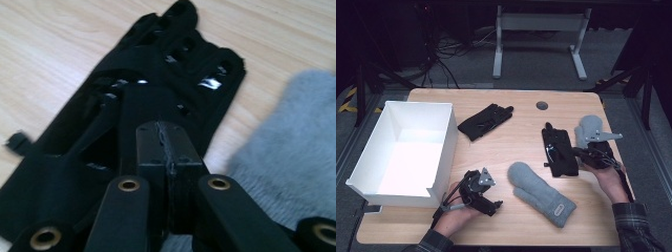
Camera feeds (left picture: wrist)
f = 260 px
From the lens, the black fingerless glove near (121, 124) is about 14.9 cm away.
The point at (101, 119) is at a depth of 15.1 cm.
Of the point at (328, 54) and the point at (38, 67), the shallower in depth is the point at (38, 67).
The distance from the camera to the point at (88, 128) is 15.0 cm.
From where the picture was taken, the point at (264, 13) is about 24.4 cm away.
